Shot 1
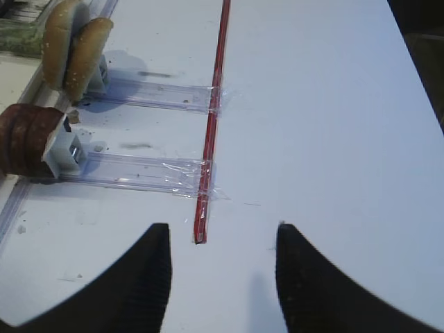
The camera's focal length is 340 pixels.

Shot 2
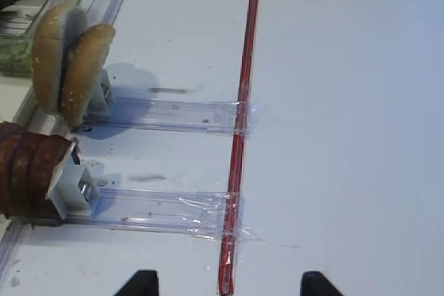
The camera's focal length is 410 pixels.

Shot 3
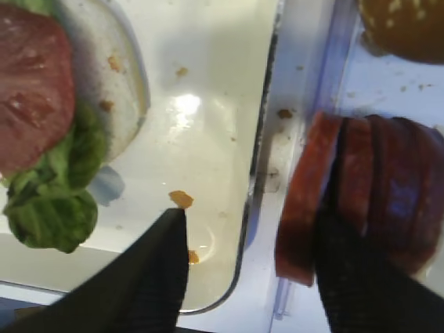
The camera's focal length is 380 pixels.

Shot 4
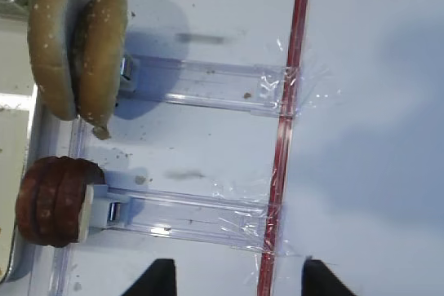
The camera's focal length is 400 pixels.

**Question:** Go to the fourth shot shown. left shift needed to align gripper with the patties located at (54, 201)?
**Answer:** Yes.

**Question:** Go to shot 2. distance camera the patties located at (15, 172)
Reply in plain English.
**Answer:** The camera is 11.2 in from the patties located at (15, 172).

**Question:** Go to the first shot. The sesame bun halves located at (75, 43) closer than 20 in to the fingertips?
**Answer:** Yes.

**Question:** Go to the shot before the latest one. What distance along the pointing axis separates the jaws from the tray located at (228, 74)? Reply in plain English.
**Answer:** 2.4 in more.

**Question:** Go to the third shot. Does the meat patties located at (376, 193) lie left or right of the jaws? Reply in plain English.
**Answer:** I'm going with right.

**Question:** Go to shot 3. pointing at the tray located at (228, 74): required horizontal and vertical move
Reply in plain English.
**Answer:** Adjust 0.4 in left and 1.2 in up.

